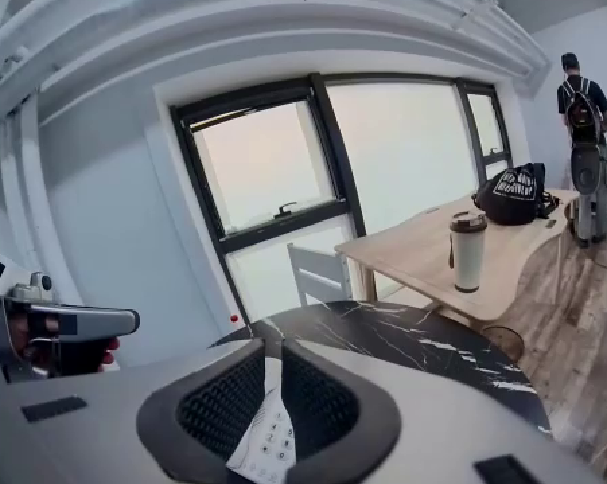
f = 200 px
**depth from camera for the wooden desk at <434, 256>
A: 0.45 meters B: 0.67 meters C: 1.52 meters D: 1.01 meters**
B: 0.67 meters

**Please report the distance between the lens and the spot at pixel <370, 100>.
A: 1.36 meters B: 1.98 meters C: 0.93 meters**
A: 1.36 meters

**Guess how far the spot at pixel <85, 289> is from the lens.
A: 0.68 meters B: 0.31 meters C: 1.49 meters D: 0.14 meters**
A: 0.68 meters

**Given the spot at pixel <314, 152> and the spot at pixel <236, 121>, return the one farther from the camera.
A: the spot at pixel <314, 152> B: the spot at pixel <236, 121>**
A: the spot at pixel <314, 152>

